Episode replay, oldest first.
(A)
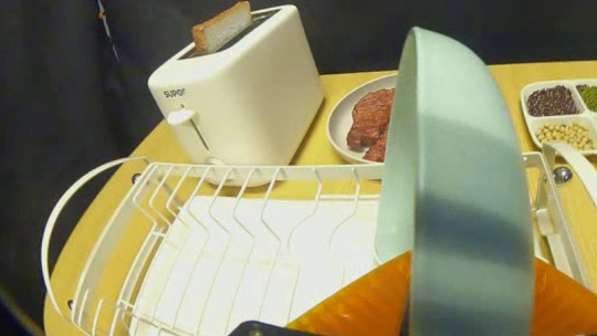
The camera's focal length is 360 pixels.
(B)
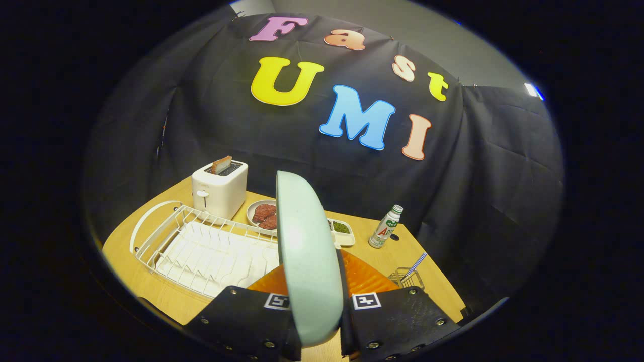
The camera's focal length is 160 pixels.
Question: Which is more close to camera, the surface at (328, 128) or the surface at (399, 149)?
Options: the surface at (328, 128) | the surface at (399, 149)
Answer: the surface at (328, 128)

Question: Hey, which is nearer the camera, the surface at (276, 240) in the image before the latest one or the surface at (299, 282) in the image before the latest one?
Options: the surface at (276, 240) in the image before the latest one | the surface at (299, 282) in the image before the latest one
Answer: the surface at (299, 282) in the image before the latest one

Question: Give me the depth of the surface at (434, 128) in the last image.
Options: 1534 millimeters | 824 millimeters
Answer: 824 millimeters

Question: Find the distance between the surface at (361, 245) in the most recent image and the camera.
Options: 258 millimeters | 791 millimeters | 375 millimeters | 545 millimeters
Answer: 545 millimeters

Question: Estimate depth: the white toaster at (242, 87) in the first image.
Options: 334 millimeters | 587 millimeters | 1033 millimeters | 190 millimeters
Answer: 334 millimeters

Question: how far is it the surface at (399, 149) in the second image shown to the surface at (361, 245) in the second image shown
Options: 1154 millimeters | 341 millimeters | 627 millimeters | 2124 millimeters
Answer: 627 millimeters

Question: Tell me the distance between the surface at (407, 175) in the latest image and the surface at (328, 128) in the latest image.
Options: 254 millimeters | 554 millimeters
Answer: 554 millimeters

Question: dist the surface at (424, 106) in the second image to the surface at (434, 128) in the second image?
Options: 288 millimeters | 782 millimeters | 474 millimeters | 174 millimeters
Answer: 174 millimeters

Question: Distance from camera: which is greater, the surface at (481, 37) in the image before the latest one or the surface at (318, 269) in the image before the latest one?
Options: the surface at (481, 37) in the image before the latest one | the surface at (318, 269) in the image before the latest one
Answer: the surface at (481, 37) in the image before the latest one

